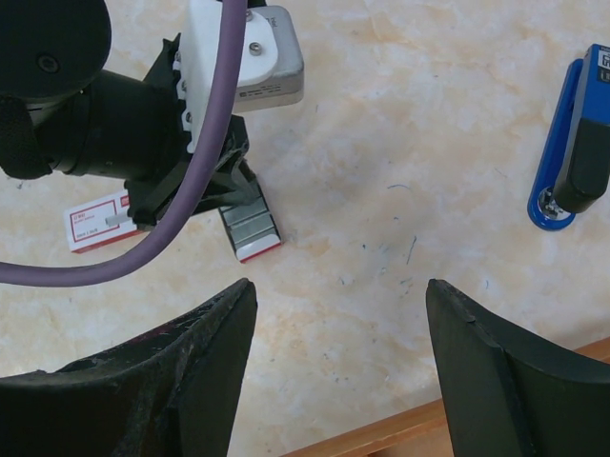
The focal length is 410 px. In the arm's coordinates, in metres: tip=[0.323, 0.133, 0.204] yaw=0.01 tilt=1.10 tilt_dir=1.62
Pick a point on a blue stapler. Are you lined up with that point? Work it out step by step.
Blue stapler: at (571, 181)
Going straight down, the gripper lands at: (361, 310)
Error right in the image ≈ 0.144 m
Error up in the image ≈ 0.084 m
Image right, in the arm's axes = (cos(yaw), sin(yaw)) = (cos(0.01), sin(0.01)) = (1.000, 0.010)
Image up, in the arm's axes = (-sin(yaw), cos(yaw)) = (-0.010, 1.000)
Move = error right * image right + error up * image up = 0.144 * (1.000, 0.010) + 0.084 * (-0.010, 1.000) = (0.143, 0.085) m
New position = tip + move = (0.323, 0.133) + (0.143, 0.085) = (0.466, 0.218) m
Distance to move = sqrt(0.143^2 + 0.085^2) = 0.166 m
Lined up (within 0.02 m)? 0.166 >= 0.02, so no
